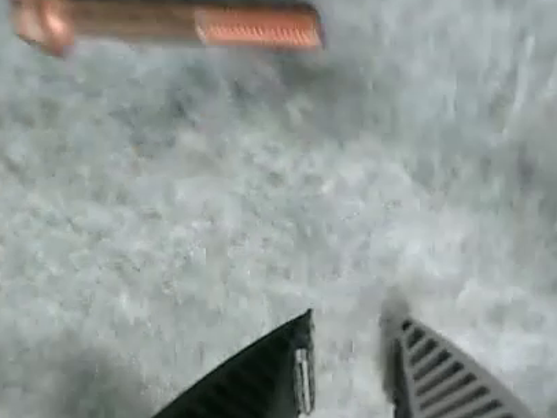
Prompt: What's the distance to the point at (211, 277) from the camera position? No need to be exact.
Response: approximately 8 inches

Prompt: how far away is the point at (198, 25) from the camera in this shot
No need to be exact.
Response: approximately 6 inches

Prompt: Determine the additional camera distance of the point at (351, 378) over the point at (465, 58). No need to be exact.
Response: approximately 2 inches

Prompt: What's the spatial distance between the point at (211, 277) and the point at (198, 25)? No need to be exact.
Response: approximately 3 inches

